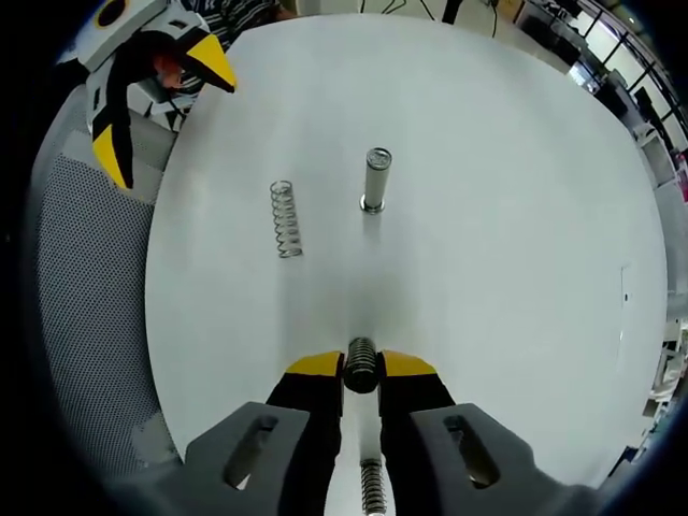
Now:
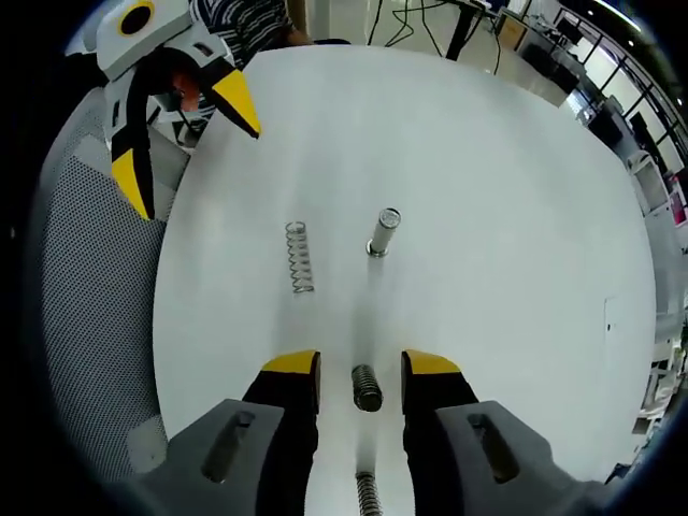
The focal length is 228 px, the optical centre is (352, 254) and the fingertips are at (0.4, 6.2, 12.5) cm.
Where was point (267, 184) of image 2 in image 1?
[252, 149]
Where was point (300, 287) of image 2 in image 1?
[286, 250]
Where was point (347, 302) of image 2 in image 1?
[340, 266]
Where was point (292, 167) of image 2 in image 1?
[278, 129]
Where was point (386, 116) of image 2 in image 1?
[379, 75]
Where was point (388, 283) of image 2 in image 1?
[387, 243]
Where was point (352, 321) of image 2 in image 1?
[346, 288]
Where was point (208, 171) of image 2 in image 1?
[194, 144]
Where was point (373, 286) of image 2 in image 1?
[370, 247]
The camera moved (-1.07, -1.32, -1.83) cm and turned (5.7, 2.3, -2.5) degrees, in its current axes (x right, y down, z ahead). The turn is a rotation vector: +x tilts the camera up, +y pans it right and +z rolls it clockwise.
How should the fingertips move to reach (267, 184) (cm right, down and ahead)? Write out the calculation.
In image 1: (252, 149)
Lens distortion: too large to triangulate
Depth ≈ 19.0 cm
Right of the camera ≈ -7.7 cm
Down from the camera ≈ -6.4 cm
From the fingertips = (right, down, depth) - fingertips = (-7.7, -6.4, 19.0) - (0.4, 6.2, 12.5) = (-8.1, -12.6, 6.5) cm
Between the fingers? no
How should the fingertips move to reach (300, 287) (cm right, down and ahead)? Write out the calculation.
In image 1: (286, 250)
Lens distortion: small
With the camera's turn undone = (286, 250) rotated by (-5.7, -2.3, 2.5) degrees = (276, 270)
Disparity in x = 276 - 300 = -24 px
Pixels from centre = 276 - 352 = -76 px
Depth = (focal length × move right - pixels from centre × move ahead) / disparity = (228 × (-1.07) - (-76) × (-1.83)) / (-24) = (-243.96 - 139.08) / (-24) = -383.04 / (-24) = 16.0 cm
Right of the camera = (x - centre x) × depth / focal length = (300 - 352) × 16.0 / 228 = -3.6 cm
Down from the camera = (y - centre y) × depth / focal length = (287 - 254) × 16.0 / 228 = 2.3 cm
From the fingertips = (right, down, depth) - fingertips = (-3.6, 2.3, 16.0) - (0.4, 6.2, 12.5) = (-4.0, -3.9, 3.5) cm
Between the fingers? no
